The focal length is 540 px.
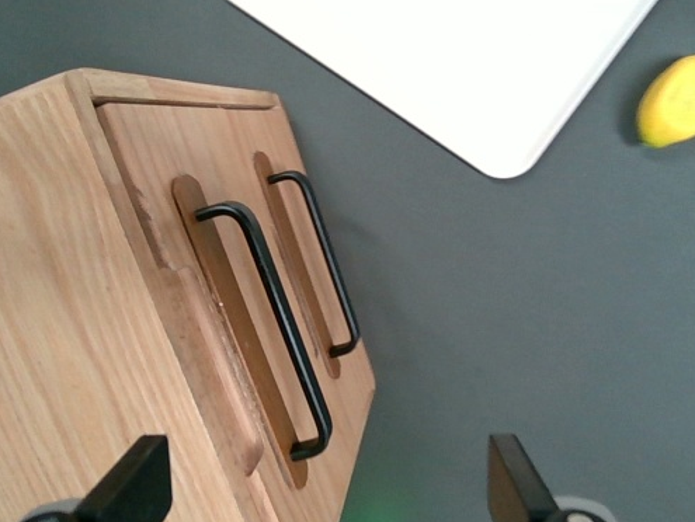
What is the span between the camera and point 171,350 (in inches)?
10.49

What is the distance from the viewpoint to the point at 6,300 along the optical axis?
0.277 meters

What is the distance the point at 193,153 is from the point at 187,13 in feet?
0.963

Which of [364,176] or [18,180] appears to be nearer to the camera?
[18,180]

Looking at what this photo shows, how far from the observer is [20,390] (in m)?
0.292

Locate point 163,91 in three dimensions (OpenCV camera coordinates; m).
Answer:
(-0.111, -0.103, 0.328)

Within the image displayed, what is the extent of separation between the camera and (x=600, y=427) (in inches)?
23.14

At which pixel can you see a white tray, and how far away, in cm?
[464, 21], 50.1 cm

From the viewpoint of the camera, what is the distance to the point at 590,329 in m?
0.560

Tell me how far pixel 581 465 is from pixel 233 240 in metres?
0.492

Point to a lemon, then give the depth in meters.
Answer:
(684, 101), 0.453 meters

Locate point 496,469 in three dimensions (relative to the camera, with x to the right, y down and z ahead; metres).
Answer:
(0.035, 0.050, 0.128)

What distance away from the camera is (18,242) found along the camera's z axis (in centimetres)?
26.6

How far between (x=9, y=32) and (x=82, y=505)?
653mm

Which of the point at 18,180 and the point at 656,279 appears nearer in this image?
the point at 18,180

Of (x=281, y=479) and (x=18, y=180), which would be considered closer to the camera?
(x=18, y=180)

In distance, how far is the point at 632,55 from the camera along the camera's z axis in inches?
19.05

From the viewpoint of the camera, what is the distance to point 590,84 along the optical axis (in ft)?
1.624

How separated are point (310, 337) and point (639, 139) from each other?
1.173ft
